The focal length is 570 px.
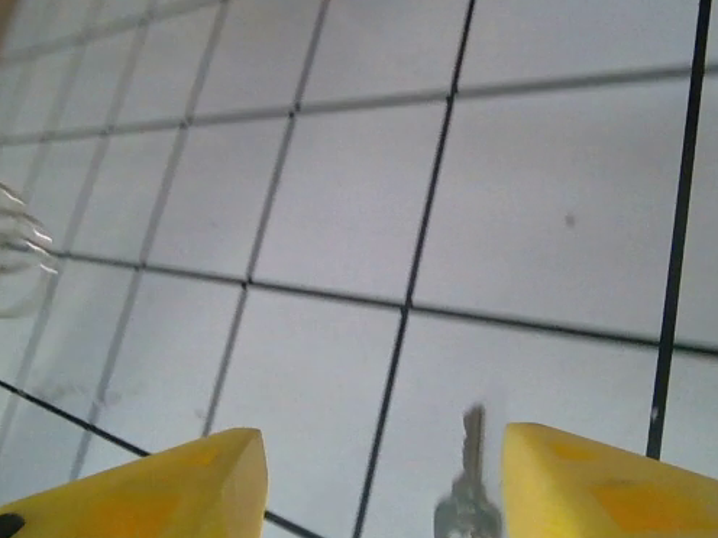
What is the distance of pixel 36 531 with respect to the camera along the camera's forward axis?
63 mm

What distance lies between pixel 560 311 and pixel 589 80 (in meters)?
0.094

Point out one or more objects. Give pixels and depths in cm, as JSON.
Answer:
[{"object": "key", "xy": [466, 506], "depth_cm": 20.6}]

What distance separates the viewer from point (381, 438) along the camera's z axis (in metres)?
0.234

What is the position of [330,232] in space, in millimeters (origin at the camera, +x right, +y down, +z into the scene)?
(-14, -18, 280)

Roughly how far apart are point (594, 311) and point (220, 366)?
0.186 meters

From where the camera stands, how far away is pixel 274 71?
34.1 cm

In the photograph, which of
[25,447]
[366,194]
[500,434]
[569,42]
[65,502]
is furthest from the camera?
[25,447]

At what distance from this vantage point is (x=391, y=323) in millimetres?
246

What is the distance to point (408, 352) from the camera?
23.7 cm

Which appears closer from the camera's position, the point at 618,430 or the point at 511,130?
the point at 618,430

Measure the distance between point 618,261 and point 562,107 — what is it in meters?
0.069

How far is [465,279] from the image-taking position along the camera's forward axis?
23.1 centimetres

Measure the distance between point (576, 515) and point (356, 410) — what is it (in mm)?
185

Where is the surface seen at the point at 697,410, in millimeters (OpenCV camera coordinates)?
(104, 43, 174)

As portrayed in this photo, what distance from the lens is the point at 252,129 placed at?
33.8 centimetres

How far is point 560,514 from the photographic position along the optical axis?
6.7cm

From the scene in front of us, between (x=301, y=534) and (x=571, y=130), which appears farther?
(x=301, y=534)
